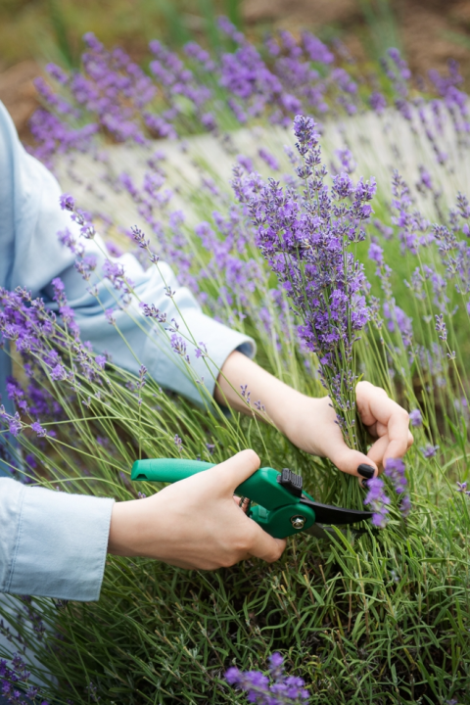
Between the bunch of cut lavender at [317, 262] and the pruning shears at [265, 493], the distance is 19 centimeters.
Width-wise, the shirt cuff at [60, 545] comes in at 7 centimeters.
End to end, the pruning shears at [265, 493] span about 19 centimeters.
The distance from the camera to the shirt cuff at [60, 545] comes out to 68 centimeters.
